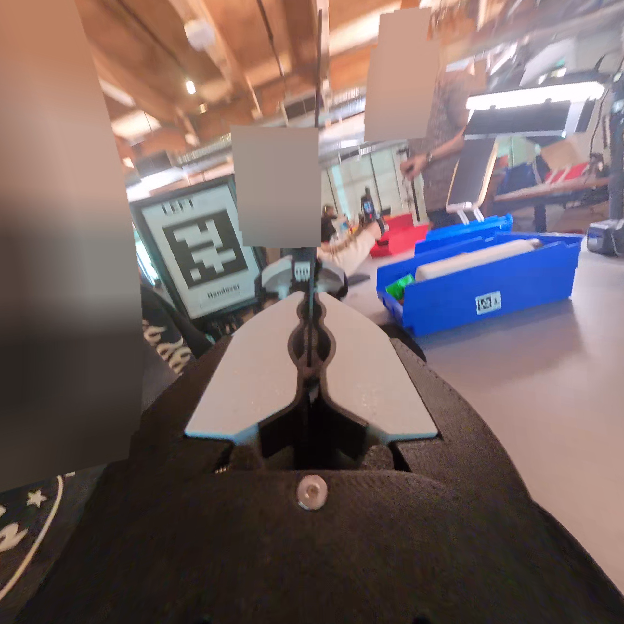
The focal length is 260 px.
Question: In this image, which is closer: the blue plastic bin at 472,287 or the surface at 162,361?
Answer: The surface at 162,361

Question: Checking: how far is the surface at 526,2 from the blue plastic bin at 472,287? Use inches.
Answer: About 236.1 in

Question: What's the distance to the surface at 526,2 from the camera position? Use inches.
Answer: About 143.6 in

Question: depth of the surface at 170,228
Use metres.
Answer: About 0.600 m

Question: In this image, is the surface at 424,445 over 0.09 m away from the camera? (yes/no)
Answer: No

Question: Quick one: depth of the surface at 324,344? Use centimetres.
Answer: About 10.1 cm

